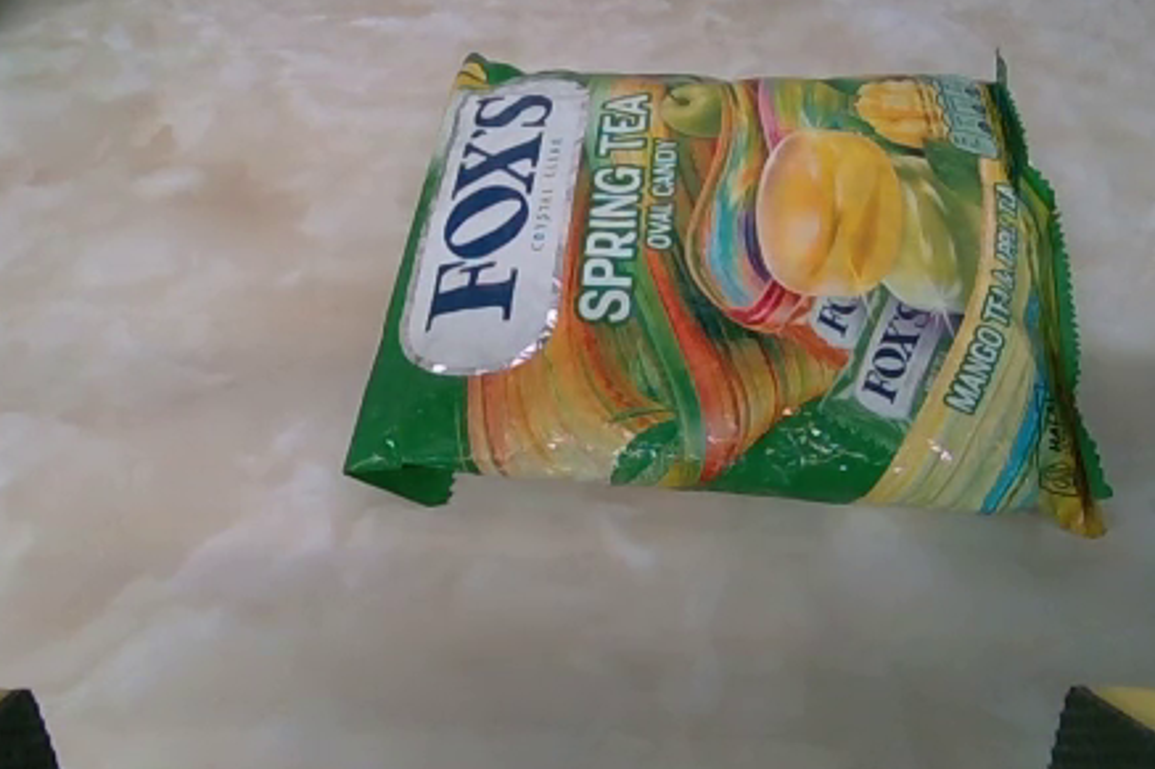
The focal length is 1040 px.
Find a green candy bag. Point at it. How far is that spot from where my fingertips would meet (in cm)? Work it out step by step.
Where the fingertips would meet: at (559, 742), depth ≈ 9.3 cm
Green candy bag: at (725, 299), depth ≈ 21.1 cm
Ahead = object depth - fingertip depth = 21.1 - 9.3 = 11.8 cm
Right of the fingertips ≈ 3.4 cm
Down from the fingertips ≈ -4.5 cm
Straight-line distance = √(ahead² + right² + down²) = √(11.8² + 3.4² + (-4.5)²) = 13.1 cm
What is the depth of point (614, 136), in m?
0.244
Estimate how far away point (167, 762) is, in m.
0.174
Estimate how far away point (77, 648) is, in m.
0.188
